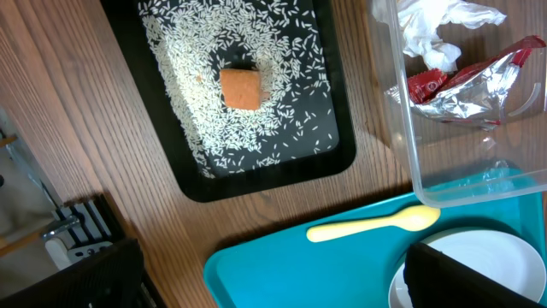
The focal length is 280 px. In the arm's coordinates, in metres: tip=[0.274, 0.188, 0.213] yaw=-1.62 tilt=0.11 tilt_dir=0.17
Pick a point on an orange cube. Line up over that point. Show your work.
Orange cube: at (240, 80)
Spot straight below the gripper: (278, 117)
Error right in the image ≈ -0.036 m
Error up in the image ≈ 0.040 m
Image right, in the arm's axes = (cos(yaw), sin(yaw)) = (cos(-1.62), sin(-1.62)) = (-0.049, -0.999)
Image up, in the arm's axes = (-sin(yaw), cos(yaw)) = (0.999, -0.049)
Move = error right × image right + error up × image up = -0.036 × (-0.049, -0.999) + 0.040 × (0.999, -0.049) = (0.042, 0.034) m
New position = tip + move = (0.274, 0.188) + (0.042, 0.034) = (0.316, 0.222) m
Distance to move = √(0.042² + 0.034²) = 0.054 m
Lined up to begin with (within 0.02 m)? 0.054 ≥ 0.02, so no
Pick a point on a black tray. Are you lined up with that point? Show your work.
Black tray: at (203, 189)
Spot straight below the gripper: (278, 117)
Error right in the image ≈ -0.083 m
Error up in the image ≈ -0.081 m
Image right, in the arm's axes = (cos(yaw), sin(yaw)) = (cos(-1.62), sin(-1.62)) = (-0.049, -0.999)
Image up, in the arm's axes = (-sin(yaw), cos(yaw)) = (0.999, -0.049)
Move = error right × image right + error up × image up = -0.083 × (-0.049, -0.999) + (-0.081) × (0.999, -0.049) = (-0.077, 0.087) m
New position = tip + move = (0.274, 0.188) + (-0.077, 0.087) = (0.197, 0.275) m
Distance to move = √((-0.077)² + 0.087²) = 0.116 m
Lined up (within 0.02 m)? 0.116 ≥ 0.02, so no
